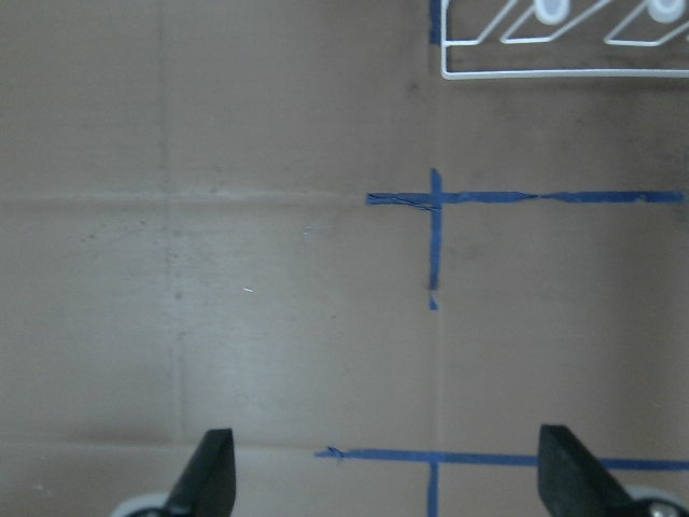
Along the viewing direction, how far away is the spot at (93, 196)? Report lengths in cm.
About 48.1 centimetres
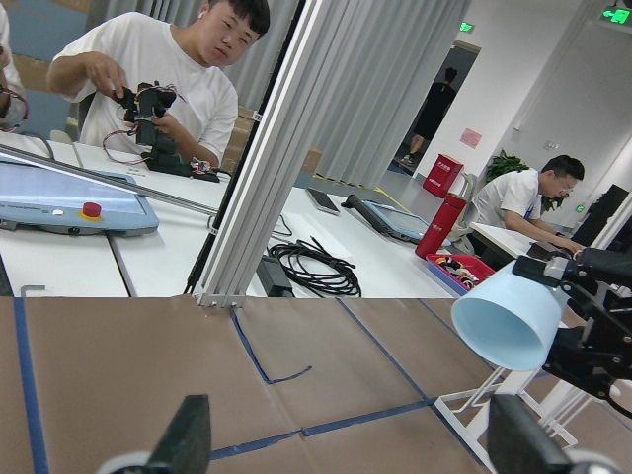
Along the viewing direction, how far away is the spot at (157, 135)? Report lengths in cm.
About 115.2 centimetres
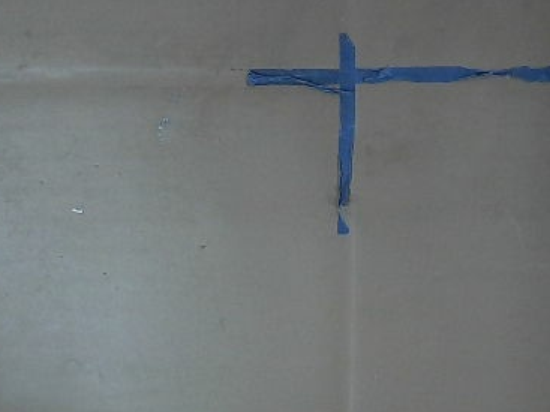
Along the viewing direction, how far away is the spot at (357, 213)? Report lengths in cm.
About 45.4 centimetres
